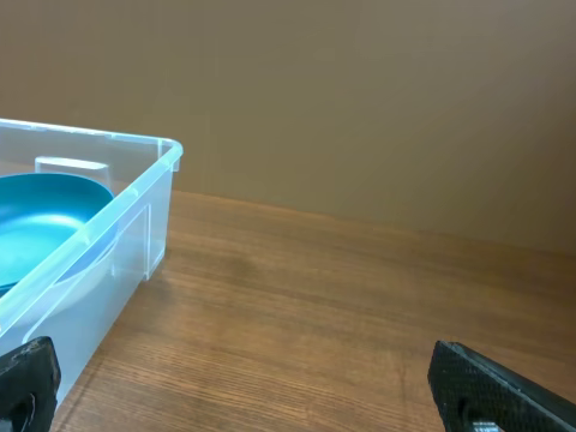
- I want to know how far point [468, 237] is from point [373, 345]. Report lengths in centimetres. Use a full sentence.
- The distance separating point [468, 237] and point [373, 345] is roughly 33.0 cm.
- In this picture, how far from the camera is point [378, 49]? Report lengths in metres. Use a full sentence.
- From the lens, point [378, 49] is about 0.519 m away.
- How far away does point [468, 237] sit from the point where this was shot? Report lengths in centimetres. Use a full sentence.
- From the lens, point [468, 237] is about 61.6 cm away.
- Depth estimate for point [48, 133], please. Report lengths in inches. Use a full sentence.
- The z-distance from the camera to point [48, 133] is 17.2 in.
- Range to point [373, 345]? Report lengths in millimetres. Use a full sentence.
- The distance between the lens and point [373, 345] is 365 mm.
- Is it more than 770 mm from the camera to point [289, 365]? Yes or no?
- no
